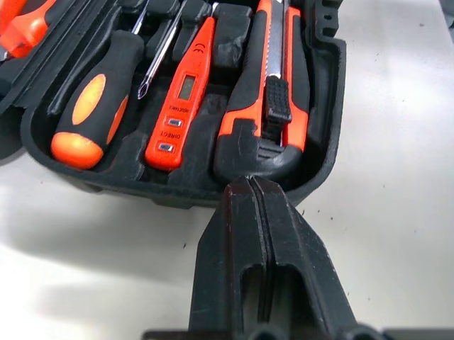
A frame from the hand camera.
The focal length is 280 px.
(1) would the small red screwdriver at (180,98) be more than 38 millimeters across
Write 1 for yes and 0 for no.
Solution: 0
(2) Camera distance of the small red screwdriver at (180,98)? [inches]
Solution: 5 inches
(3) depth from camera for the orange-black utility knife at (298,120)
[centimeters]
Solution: 12 centimeters
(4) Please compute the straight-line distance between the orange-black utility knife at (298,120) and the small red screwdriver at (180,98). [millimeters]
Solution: 56 millimeters
